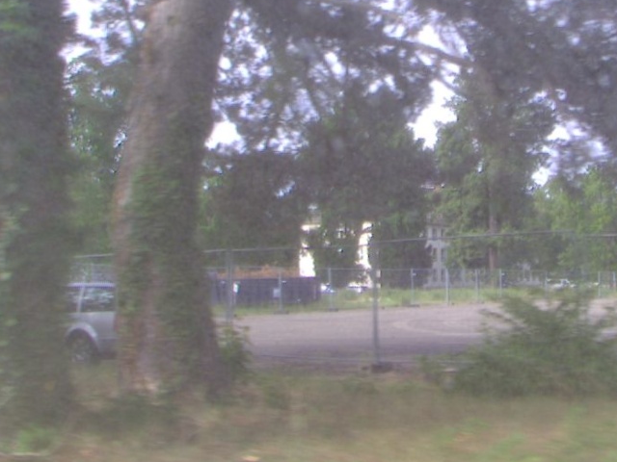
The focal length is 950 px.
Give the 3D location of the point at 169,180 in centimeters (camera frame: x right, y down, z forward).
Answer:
(-120, -42, 860)

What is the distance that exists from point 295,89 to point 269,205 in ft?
10.3

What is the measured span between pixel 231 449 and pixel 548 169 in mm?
9234

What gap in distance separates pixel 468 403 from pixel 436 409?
849 millimetres

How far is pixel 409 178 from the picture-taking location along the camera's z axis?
1588 centimetres

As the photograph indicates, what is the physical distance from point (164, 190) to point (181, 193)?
17 cm

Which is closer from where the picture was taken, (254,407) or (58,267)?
(58,267)

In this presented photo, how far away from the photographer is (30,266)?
6.27 meters

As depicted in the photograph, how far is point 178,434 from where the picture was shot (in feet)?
21.4

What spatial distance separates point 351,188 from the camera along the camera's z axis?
16.1 meters

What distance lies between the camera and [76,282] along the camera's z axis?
21.0 ft

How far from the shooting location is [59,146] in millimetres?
6711

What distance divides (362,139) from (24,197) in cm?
938

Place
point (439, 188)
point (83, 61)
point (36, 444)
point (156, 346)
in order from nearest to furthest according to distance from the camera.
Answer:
point (36, 444) → point (83, 61) → point (156, 346) → point (439, 188)

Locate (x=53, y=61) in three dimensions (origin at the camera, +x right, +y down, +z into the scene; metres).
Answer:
(-1.72, -1.10, 6.80)

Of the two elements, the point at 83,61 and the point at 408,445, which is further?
the point at 83,61

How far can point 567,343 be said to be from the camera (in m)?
11.0

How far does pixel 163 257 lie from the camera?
8.38 metres

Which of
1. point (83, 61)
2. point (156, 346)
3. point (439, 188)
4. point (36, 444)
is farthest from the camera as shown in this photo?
point (439, 188)

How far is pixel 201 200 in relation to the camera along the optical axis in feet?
28.9

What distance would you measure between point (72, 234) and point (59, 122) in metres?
0.74

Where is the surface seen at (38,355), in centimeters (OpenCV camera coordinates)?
(-172, 78, 628)

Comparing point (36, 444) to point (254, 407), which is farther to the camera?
point (254, 407)
